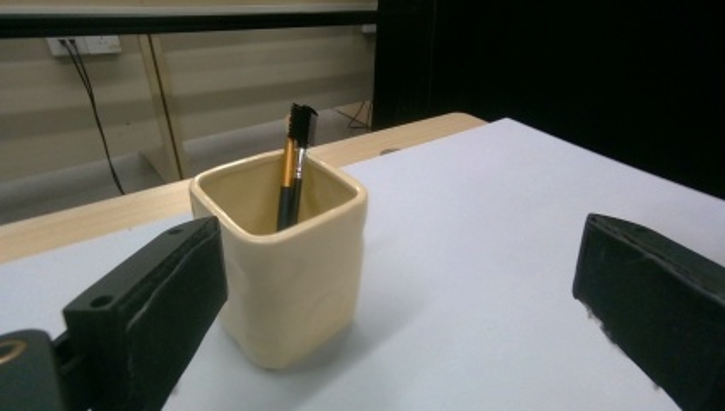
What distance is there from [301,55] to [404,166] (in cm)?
128.9

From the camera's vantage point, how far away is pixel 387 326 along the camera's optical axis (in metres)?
0.273

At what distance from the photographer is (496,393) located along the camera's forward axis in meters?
0.236

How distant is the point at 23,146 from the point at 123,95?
31.5 cm

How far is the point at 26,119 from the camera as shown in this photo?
1074 millimetres

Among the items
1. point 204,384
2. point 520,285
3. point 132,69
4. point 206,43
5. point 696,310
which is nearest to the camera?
point 696,310

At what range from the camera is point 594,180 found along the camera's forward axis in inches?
19.30

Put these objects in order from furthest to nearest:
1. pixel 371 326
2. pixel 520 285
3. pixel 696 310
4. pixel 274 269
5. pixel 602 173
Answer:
1. pixel 602 173
2. pixel 520 285
3. pixel 371 326
4. pixel 274 269
5. pixel 696 310

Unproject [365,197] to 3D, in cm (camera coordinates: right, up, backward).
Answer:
(0.1, 0.4, -21.1)

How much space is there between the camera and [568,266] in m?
0.344

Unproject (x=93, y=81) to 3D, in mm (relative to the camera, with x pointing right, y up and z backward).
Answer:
(-834, 382, -1135)

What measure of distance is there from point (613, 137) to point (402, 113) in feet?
2.548

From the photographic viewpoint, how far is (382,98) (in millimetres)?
1454

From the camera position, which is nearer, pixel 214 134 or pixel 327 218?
pixel 327 218

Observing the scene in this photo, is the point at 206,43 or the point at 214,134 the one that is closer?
the point at 206,43

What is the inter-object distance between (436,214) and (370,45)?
63.16 inches

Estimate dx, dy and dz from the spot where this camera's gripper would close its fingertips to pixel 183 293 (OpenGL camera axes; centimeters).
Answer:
(-4.5, -1.0, 4.1)

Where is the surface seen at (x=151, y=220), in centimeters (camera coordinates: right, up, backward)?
(-22.0, -1.5, -38.3)

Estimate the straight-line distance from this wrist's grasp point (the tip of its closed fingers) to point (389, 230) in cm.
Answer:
25.6

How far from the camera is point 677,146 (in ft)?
2.851

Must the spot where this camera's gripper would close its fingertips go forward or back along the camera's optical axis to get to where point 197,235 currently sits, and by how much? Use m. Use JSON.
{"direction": "back", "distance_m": 0.033}

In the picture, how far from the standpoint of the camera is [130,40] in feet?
3.787

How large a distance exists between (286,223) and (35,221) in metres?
0.309

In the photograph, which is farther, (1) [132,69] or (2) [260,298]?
(1) [132,69]

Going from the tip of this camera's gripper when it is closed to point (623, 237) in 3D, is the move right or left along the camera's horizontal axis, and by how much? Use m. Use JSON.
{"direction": "right", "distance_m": 0.045}

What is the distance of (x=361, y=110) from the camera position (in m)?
2.122

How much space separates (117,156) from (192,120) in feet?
0.938
